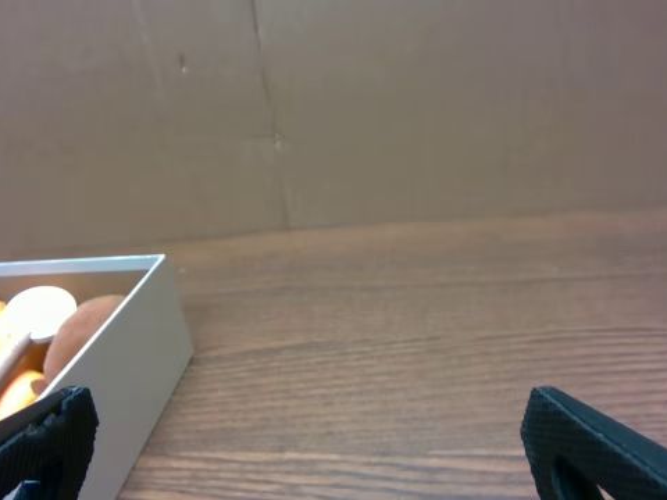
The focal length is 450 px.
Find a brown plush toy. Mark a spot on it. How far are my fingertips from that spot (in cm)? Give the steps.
Where the fingertips would meet: pixel (302, 413), depth ~ 9.5 cm
Brown plush toy: pixel (82, 324), depth ~ 31.7 cm
Forward = object depth - fingertip depth = 31.7 - 9.5 = 22.2 cm
Right of the fingertips ~ -15.5 cm
Down from the fingertips ~ 1.9 cm
Distance = sqrt(forward**2 + right**2 + down**2) = sqrt(22.2**2 + (-15.5)**2 + 1.9**2) = 27.1 cm
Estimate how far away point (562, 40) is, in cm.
50.1
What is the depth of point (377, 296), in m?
0.466
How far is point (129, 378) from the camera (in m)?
0.315
